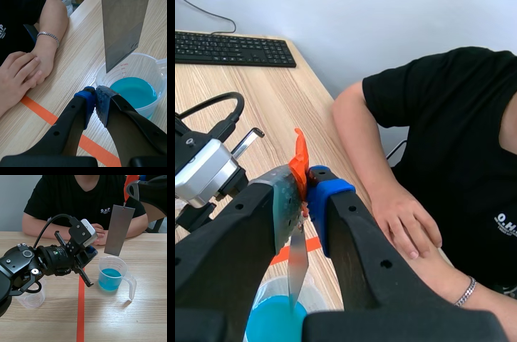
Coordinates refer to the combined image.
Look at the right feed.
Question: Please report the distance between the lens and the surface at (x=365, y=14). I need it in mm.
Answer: The surface at (x=365, y=14) sits about 769 mm away.

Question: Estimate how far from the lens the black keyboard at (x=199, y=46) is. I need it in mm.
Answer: Estimated at 650 mm.

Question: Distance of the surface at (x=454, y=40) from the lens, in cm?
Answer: 77.6 cm.

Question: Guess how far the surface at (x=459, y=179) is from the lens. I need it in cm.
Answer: Roughly 54.5 cm.

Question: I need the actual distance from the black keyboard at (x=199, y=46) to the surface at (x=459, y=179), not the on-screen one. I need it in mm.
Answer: Roughly 663 mm in a straight line.

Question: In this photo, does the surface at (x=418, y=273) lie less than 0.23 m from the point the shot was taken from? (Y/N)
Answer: N

